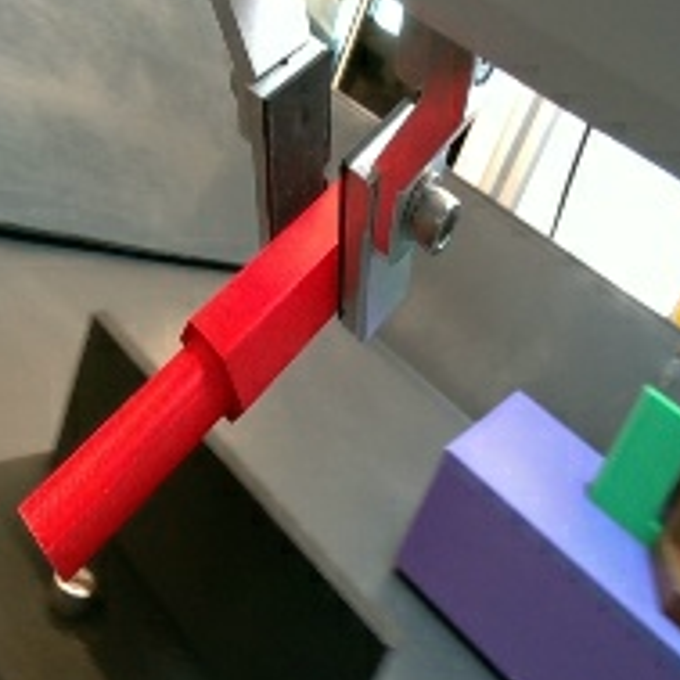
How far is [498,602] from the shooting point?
243mm

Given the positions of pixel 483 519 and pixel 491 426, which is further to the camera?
pixel 491 426

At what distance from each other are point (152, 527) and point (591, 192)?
1.145m

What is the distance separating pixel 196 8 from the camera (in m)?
0.508

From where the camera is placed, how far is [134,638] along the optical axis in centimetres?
14.8

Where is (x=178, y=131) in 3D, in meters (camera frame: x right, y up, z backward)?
(-0.131, 0.126, -0.452)

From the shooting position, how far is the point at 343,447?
342 mm

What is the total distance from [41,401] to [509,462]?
0.218m

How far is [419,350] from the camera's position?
56.8 cm

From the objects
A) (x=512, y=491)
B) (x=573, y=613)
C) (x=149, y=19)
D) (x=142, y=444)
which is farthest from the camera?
(x=149, y=19)

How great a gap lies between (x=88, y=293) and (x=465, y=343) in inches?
14.22

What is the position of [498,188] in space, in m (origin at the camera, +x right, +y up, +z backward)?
(0.180, 0.129, -0.664)

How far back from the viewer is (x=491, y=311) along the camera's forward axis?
1.804ft

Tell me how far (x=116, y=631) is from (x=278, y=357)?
2.91 inches

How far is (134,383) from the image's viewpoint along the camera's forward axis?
16.9 centimetres

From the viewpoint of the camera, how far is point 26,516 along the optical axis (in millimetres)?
110

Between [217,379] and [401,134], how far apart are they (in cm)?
5.6

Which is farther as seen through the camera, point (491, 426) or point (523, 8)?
point (491, 426)

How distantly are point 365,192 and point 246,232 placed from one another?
1.337ft

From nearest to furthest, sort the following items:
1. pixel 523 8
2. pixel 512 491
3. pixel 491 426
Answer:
pixel 523 8, pixel 512 491, pixel 491 426

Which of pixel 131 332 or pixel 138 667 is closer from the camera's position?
pixel 138 667

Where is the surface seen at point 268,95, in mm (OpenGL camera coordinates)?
(-16, 41, -128)

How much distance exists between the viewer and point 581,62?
6.5 centimetres
